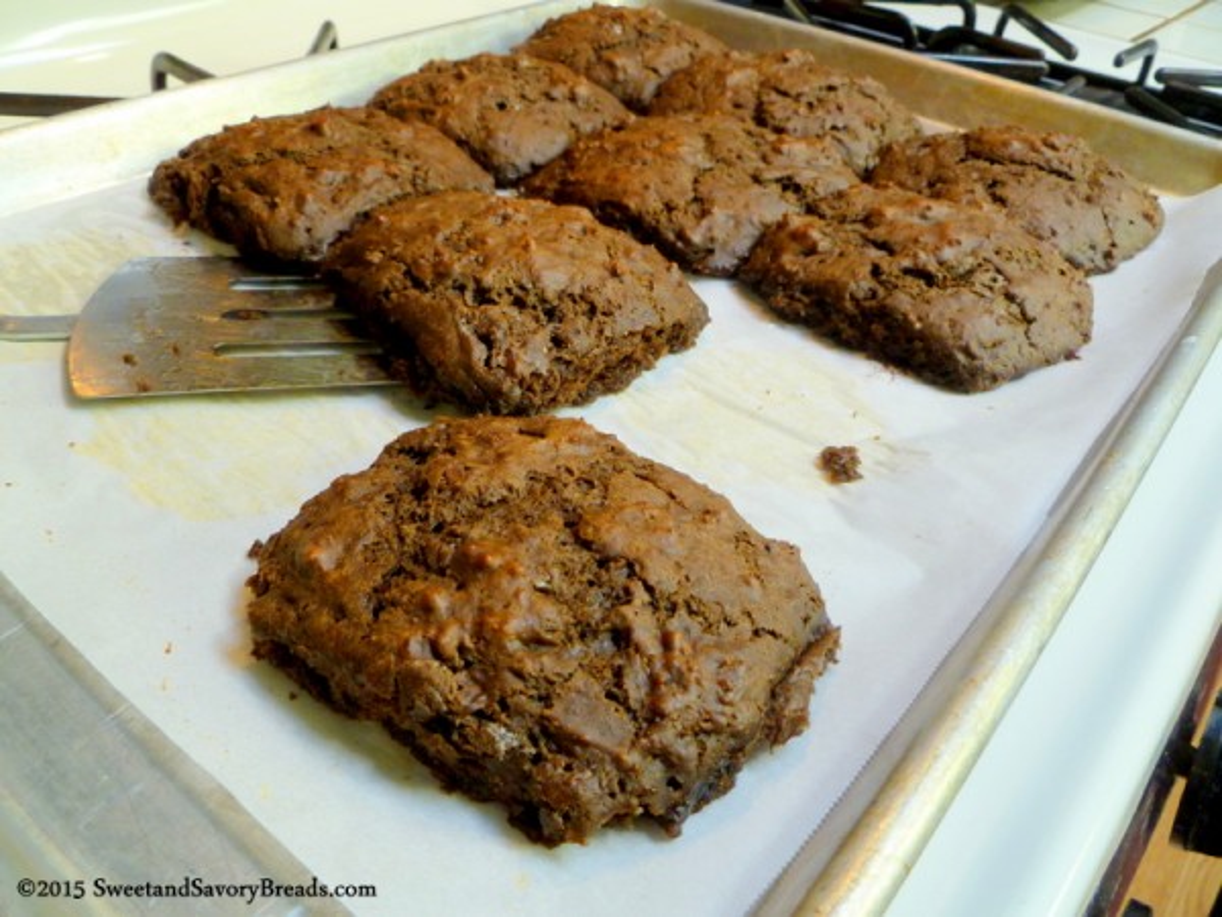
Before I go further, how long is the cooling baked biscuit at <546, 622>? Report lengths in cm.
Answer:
9.5 cm
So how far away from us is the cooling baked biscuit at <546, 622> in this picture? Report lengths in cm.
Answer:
27.7 cm
